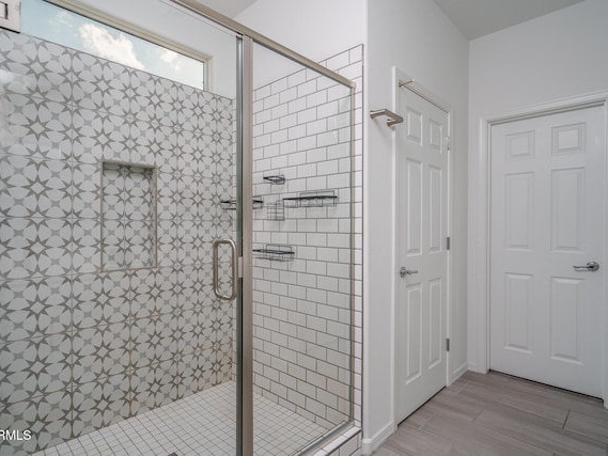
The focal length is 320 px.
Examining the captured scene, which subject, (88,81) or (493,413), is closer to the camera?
(88,81)

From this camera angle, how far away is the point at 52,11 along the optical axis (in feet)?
3.50

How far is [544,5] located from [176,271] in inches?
132

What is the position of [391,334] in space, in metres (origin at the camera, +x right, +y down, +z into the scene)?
(0.56, 0.69, 2.07)

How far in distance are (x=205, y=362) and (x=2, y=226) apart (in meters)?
0.93

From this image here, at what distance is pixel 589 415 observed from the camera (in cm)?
227

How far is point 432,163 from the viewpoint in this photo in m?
2.53

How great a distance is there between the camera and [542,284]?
109 inches

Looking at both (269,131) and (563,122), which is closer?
(269,131)

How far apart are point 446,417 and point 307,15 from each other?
2.93 metres

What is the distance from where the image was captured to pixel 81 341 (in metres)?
1.29

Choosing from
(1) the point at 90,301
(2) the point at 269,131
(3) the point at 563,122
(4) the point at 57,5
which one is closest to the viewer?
(4) the point at 57,5

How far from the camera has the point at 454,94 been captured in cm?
285

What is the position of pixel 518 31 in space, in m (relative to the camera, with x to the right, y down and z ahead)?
(1.86, -1.70, 2.83)

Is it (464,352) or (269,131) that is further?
(464,352)

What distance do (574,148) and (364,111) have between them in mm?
1954

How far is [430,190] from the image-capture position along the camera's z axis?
2.51 metres

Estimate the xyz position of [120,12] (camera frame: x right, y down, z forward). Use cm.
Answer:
(-72, -84, 123)

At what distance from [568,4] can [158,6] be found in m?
3.09

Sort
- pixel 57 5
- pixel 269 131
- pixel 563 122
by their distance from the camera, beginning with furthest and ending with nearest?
1. pixel 563 122
2. pixel 269 131
3. pixel 57 5

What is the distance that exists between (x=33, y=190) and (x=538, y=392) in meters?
3.52

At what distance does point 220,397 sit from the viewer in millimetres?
1445

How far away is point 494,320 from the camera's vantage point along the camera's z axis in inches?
118
